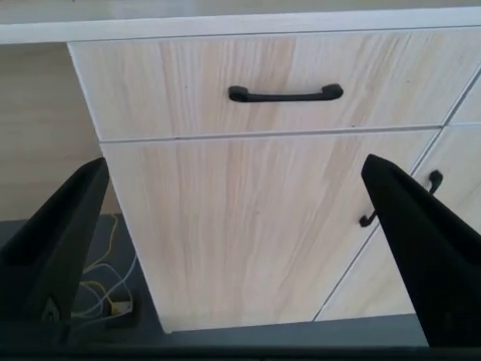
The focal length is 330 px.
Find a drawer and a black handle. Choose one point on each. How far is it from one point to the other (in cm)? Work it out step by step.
Drawer: at (156, 81), depth: about 35.4 cm
Black handle: at (332, 93), depth: about 38.3 cm
Gap in the image plane: about 19.9 cm
Depth gap = 38.3 - 35.4 = 2.9 cm
Distance = sqrt(gap in the image plane^2 + depth gap^2) = sqrt(19.9^2 + 2.9^2) = 20.1 cm
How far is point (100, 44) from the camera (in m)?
0.313
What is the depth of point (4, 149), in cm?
97.9
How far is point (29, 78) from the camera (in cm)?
80.9
